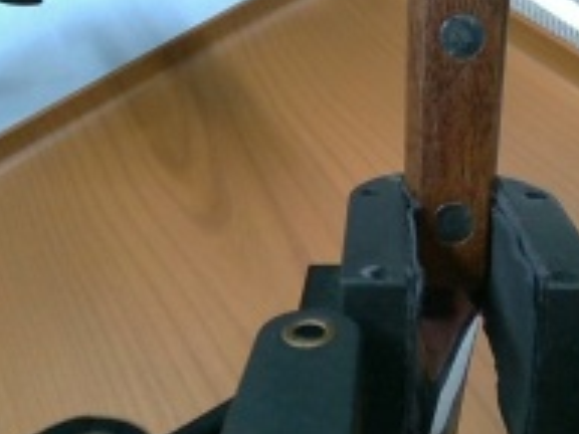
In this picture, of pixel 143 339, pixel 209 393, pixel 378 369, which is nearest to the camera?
pixel 378 369

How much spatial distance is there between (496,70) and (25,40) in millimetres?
376

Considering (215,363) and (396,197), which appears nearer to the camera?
(396,197)

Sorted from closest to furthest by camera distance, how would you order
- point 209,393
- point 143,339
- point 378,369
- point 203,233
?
1. point 378,369
2. point 209,393
3. point 143,339
4. point 203,233

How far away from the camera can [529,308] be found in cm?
7.1

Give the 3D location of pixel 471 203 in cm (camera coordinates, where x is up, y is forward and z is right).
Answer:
(0.2, 8.3, 2.4)

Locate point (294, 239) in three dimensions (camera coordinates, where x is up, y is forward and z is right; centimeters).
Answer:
(-0.8, 23.1, 0.3)

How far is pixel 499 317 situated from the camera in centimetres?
8.4

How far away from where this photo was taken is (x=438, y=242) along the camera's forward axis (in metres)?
0.09

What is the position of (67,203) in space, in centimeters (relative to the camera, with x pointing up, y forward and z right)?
(0.6, 28.3, -8.9)

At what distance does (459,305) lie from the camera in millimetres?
88

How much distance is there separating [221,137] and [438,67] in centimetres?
20.5

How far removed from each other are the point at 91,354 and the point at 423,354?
0.17m

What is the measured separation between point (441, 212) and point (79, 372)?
0.17 metres

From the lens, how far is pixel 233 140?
27.4 cm

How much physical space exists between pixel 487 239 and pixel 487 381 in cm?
10.3

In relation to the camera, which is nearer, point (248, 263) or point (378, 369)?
point (378, 369)

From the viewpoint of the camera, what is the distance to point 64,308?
0.25 metres

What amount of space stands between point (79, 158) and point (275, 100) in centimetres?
9.0

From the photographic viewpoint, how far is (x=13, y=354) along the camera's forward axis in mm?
243

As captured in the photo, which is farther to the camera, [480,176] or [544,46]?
[544,46]

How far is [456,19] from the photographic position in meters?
0.08

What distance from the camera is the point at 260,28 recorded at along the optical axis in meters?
0.32
